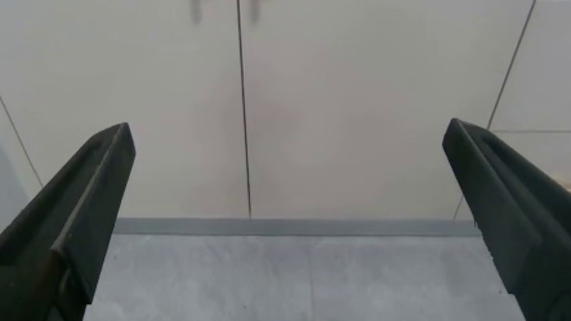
How far off is the point at (387, 259) from whoever took this picture?
93.8 centimeters

Given 200 centimeters, is the point at (445, 90) nearer the camera than that?
Yes

Need depth of the point at (27, 182) from the camera.
78.6 centimeters

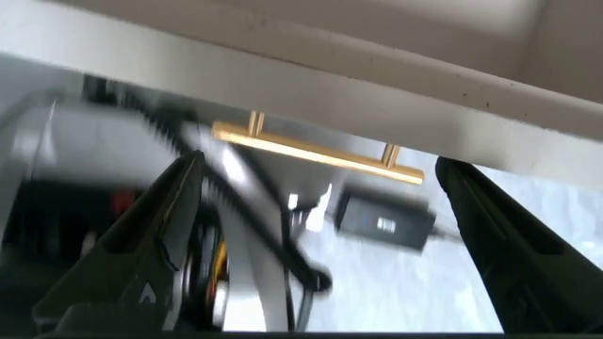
How far off is the point at (260, 250) from whoever took this picture?
47.6 centimeters

Given 100 centimeters, is the point at (443, 288) nearer the camera than that?
Yes

Need depth of the point at (67, 201) from the camera.
45.9 centimeters

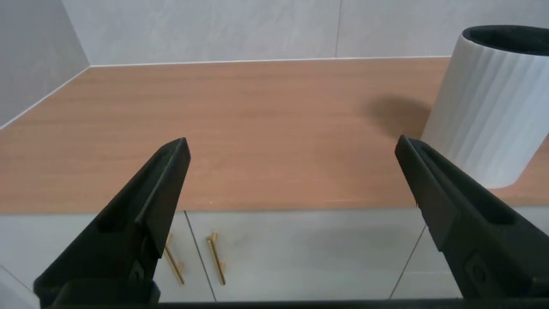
How far off is the point at (291, 262) from whoever took this picture?
54.5 centimeters

Given 50 centimeters, is the point at (308, 17) nearer the camera than that?
No

Need depth of the point at (346, 264) from the camera.
55.4 centimeters

